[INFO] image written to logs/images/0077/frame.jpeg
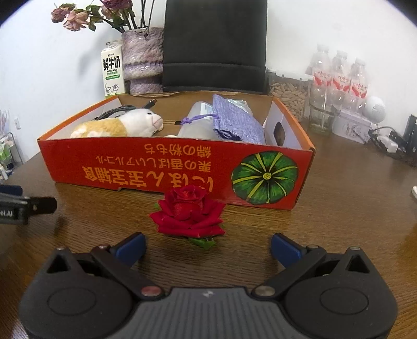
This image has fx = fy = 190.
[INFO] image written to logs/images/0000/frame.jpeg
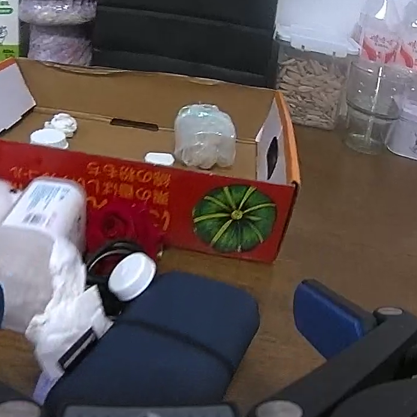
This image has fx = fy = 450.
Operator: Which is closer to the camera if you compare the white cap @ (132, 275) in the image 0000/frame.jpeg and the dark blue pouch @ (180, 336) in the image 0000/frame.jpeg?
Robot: Measured from the camera, the closer of the white cap @ (132, 275) in the image 0000/frame.jpeg and the dark blue pouch @ (180, 336) in the image 0000/frame.jpeg is the dark blue pouch.
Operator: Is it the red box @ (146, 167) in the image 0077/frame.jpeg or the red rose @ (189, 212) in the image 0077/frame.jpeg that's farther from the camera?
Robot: Comparing the red box @ (146, 167) in the image 0077/frame.jpeg with the red rose @ (189, 212) in the image 0077/frame.jpeg, the object at greater depth is the red box.
